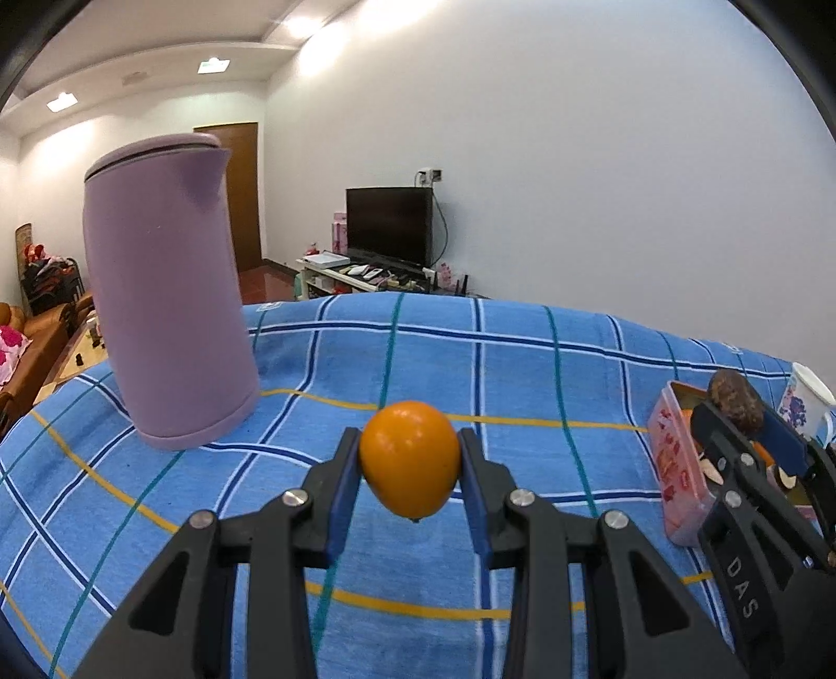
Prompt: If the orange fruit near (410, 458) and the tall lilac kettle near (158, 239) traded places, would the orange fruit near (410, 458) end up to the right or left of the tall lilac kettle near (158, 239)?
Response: left

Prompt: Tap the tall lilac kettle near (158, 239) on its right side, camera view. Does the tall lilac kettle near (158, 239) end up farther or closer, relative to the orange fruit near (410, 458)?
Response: farther

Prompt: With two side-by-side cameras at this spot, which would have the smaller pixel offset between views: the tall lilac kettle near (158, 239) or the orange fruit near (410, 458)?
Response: the tall lilac kettle

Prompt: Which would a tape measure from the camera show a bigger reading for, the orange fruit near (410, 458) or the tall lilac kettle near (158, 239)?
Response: the tall lilac kettle

